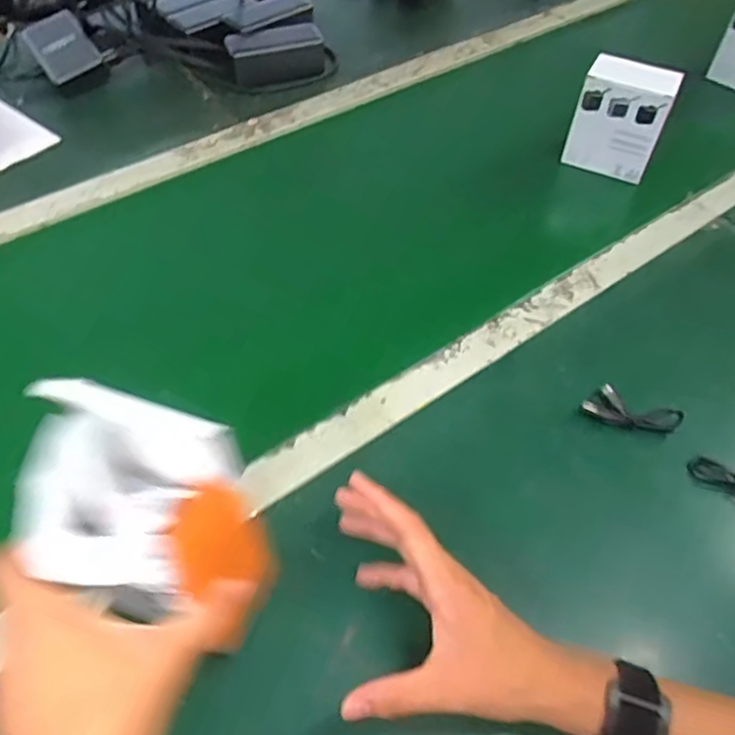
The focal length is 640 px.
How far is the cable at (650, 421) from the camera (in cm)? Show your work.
Edges: (587, 397), (675, 430)
Actual size ≈ 8.0 cm
Size in pixels = √((675 − 587)² + (430 − 397)²) = 94 px
Depth = focal length × actual size / size in pixels = 640 × 8.0 / 94 = 54.5 cm
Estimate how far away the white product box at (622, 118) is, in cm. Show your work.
Edges: (639, 61), (604, 175)
Actual size ≈ 14.0 cm
Size in pixels = √((639 − 604)² + (175 − 61)²) = 119 px
Depth = focal length × actual size / size in pixels = 640 × 14.0 / 119 = 75.3 cm
